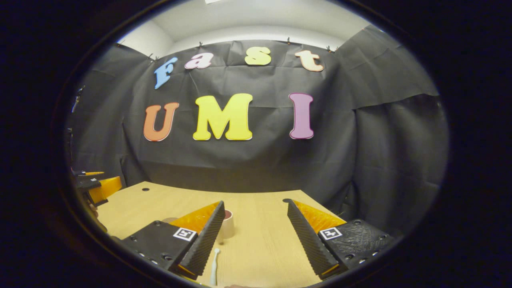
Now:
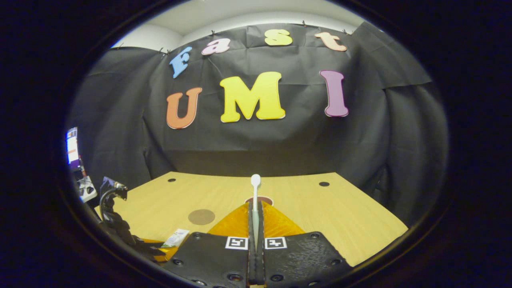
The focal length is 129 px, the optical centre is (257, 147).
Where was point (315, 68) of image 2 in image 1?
[287, 90]
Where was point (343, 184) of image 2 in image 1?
[307, 200]
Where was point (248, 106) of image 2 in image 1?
[218, 126]
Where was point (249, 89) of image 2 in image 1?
[221, 109]
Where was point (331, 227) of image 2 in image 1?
[290, 239]
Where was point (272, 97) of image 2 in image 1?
[241, 119]
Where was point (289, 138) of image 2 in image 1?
[254, 158]
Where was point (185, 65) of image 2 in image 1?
[167, 76]
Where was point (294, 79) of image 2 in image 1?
[265, 101]
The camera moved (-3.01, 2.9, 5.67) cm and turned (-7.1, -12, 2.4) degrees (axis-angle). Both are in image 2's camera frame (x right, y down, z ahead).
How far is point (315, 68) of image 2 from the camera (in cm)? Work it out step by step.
Match in image 1: (287, 90)
Lens distortion: too large to triangulate
Depth ≈ 55.9 cm
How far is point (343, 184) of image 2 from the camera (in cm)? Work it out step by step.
Match in image 1: (307, 200)
Lens distortion: too large to triangulate
Depth ≈ 48.9 cm
